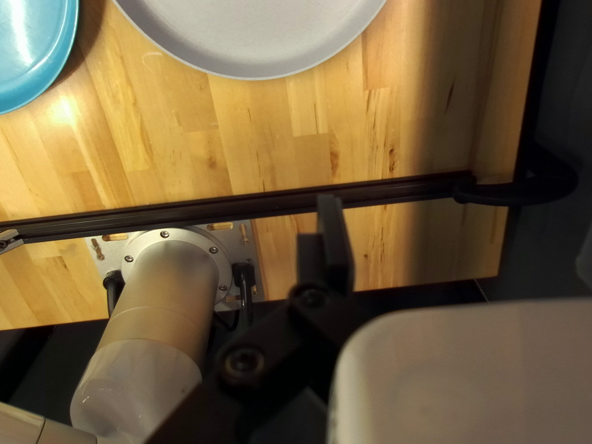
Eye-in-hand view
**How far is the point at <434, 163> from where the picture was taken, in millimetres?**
456 millimetres

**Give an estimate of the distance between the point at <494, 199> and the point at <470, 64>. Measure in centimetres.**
12.8 centimetres

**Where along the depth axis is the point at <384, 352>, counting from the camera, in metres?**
0.072 metres

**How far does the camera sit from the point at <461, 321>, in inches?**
3.0 inches

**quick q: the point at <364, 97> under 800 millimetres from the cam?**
yes

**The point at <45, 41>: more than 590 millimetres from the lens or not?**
no

